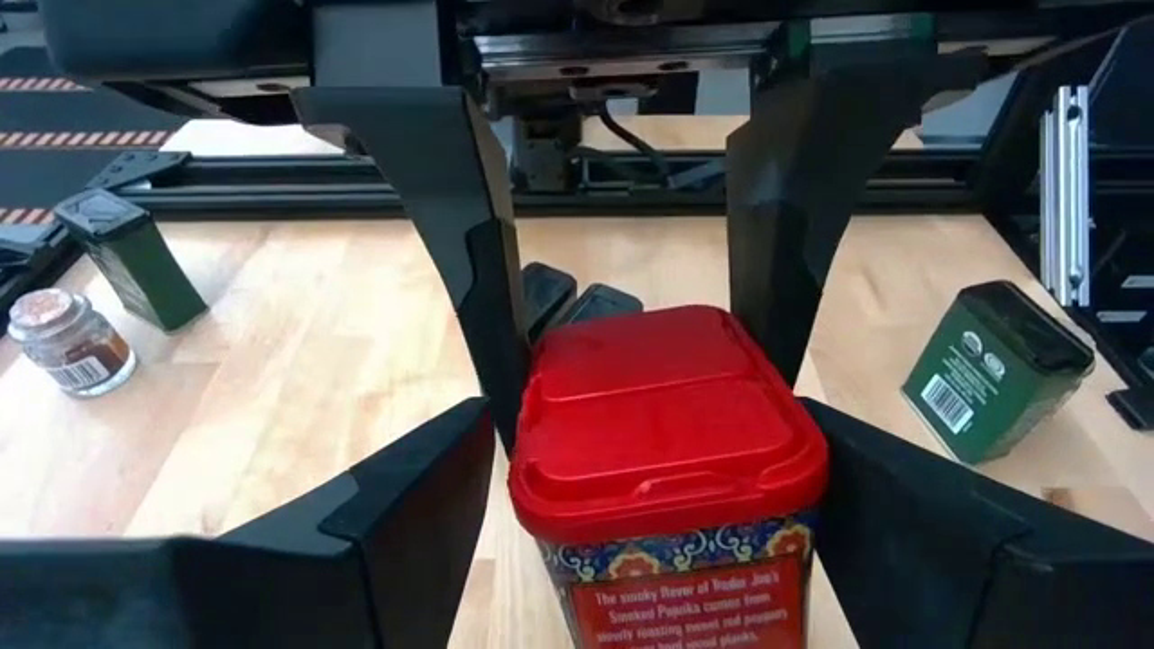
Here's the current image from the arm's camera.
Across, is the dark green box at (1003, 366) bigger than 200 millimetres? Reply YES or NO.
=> NO.
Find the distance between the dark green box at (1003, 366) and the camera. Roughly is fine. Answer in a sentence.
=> From the lens, the dark green box at (1003, 366) is about 277 millimetres away.
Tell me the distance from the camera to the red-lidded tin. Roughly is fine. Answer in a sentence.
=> Along the camera's viewing axis, the red-lidded tin is 82 millimetres out.
